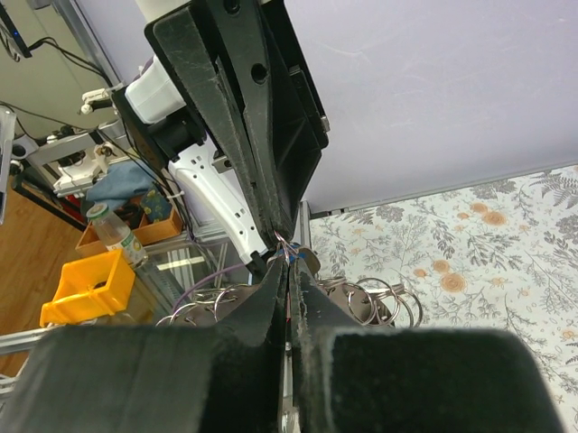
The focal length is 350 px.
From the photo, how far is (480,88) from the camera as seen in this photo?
0.70m

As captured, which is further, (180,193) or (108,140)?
(180,193)

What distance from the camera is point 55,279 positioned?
1.98 meters

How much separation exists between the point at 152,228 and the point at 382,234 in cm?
54.6

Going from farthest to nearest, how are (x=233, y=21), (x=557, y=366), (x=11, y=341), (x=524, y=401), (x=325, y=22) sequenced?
(x=11, y=341)
(x=325, y=22)
(x=557, y=366)
(x=233, y=21)
(x=524, y=401)

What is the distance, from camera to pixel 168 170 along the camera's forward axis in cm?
53.6

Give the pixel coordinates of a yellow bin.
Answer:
(86, 284)

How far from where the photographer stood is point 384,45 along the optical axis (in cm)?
65.2

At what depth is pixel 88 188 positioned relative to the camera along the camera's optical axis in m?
1.27

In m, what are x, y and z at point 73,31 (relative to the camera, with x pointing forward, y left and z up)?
(0.612, 0.383, 0.333)

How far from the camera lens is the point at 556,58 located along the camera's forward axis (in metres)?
0.67

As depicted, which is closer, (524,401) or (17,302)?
(524,401)

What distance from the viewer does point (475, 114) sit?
2.404 ft

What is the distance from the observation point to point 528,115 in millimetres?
734

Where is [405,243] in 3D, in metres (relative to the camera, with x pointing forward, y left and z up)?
(0.683, -0.218, -0.044)

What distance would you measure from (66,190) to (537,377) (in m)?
1.50

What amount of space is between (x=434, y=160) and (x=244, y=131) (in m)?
0.72

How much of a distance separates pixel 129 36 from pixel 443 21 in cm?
56.6
